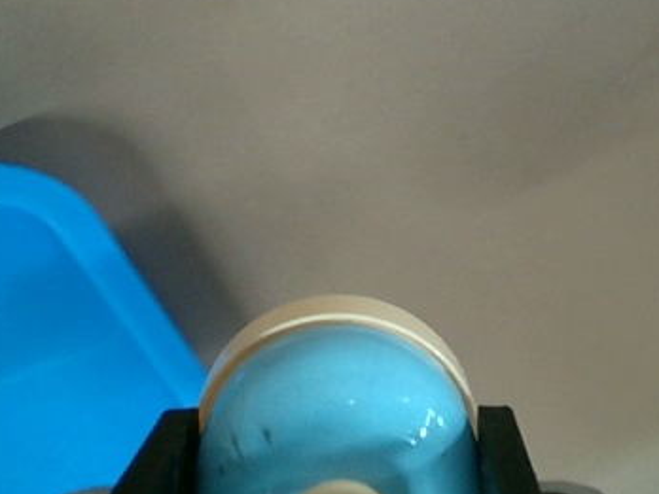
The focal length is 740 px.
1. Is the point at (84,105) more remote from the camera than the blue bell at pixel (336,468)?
Yep
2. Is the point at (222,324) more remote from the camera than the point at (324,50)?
Yep
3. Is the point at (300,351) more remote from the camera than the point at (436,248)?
Nope
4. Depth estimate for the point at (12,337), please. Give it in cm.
Roughly 29.9 cm
